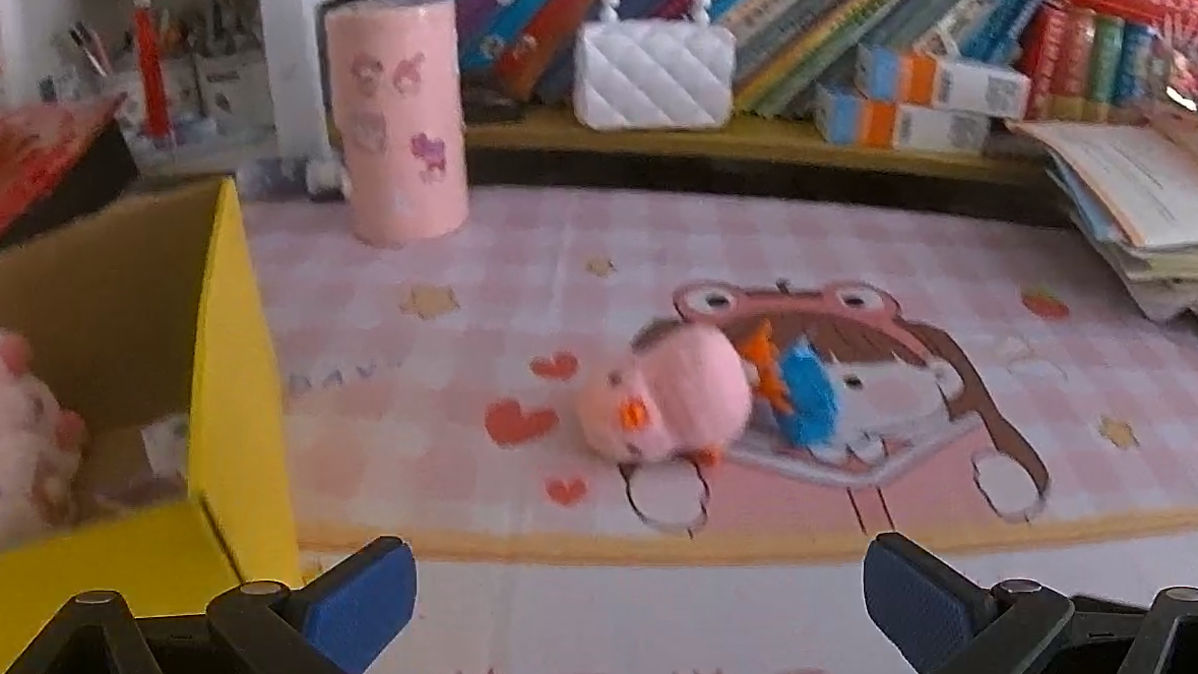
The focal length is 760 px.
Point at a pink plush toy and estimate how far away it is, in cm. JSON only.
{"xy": [677, 400], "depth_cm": 31.1}
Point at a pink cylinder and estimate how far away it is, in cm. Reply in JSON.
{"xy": [394, 51], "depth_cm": 42.3}
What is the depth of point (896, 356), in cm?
41.0
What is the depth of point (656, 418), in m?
0.311
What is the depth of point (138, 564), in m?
0.143
